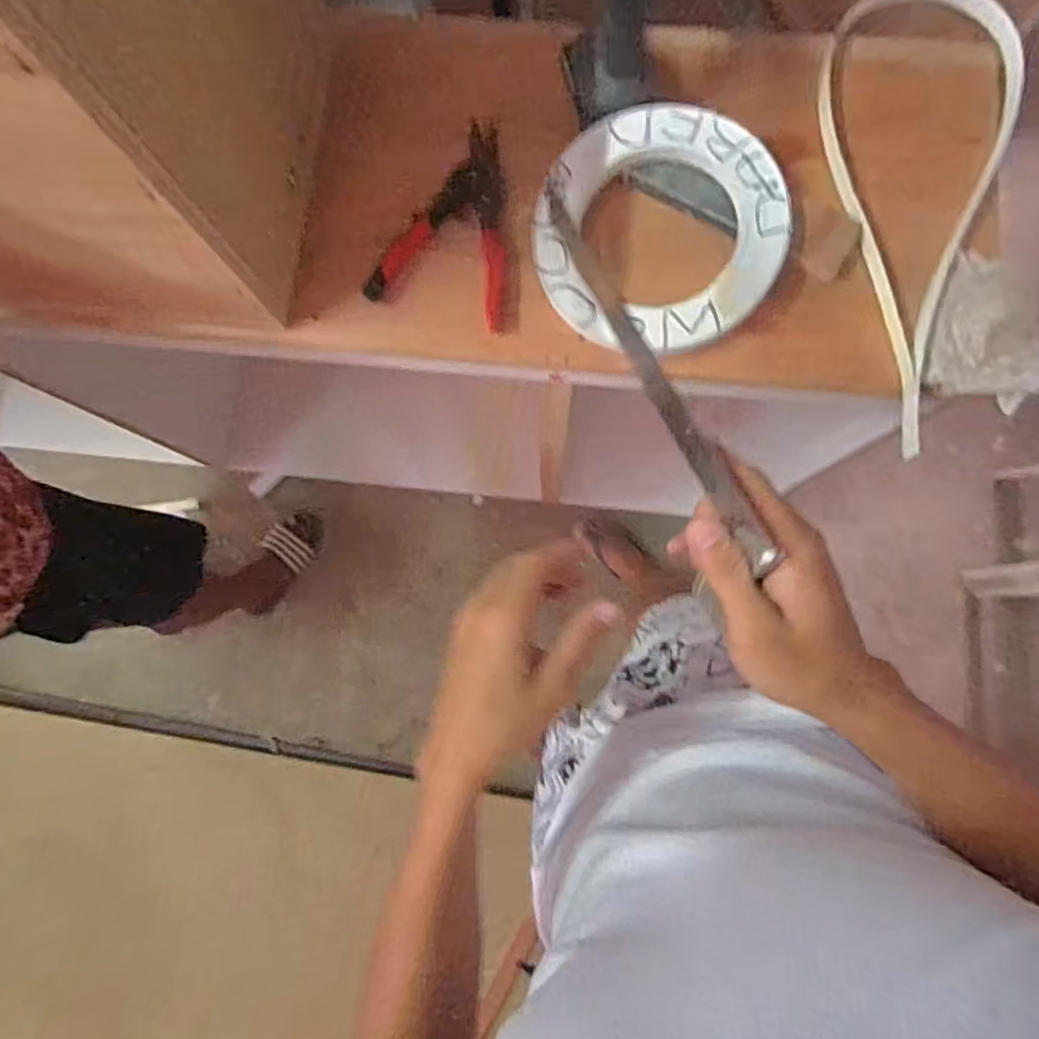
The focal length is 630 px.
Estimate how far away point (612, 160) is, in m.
0.615
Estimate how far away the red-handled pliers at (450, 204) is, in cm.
65.9
